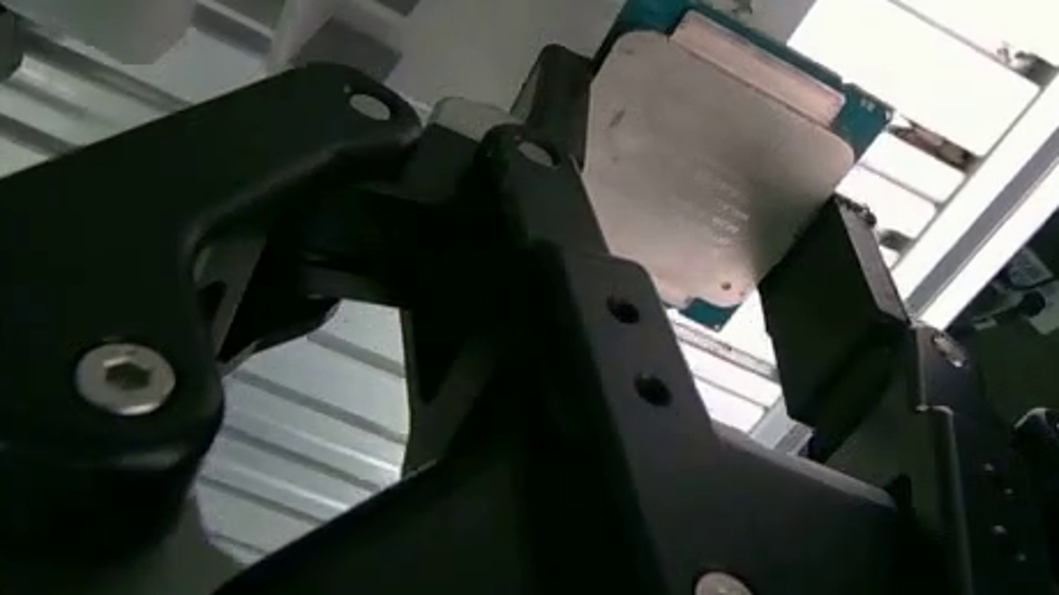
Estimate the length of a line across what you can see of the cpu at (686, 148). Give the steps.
Real size ≈ 4.3 cm
Edge pixels: (589, 87), (806, 223)
Apparent size = sqrt((806 - 589)^2 + (223 - 87)^2) = 256 px
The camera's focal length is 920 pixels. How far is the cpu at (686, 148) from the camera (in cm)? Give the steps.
Distance = focal length * real size / apparent size = 920 * 4.3 / 256 = 15.5 cm
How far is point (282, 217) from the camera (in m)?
0.09
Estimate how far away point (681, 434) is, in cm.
7.7
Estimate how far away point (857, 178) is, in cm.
33.2
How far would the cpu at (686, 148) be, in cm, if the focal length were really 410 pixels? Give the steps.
Distance = focal length * real size / apparent size = 410 * 4.3 / 256 = 6.9 cm
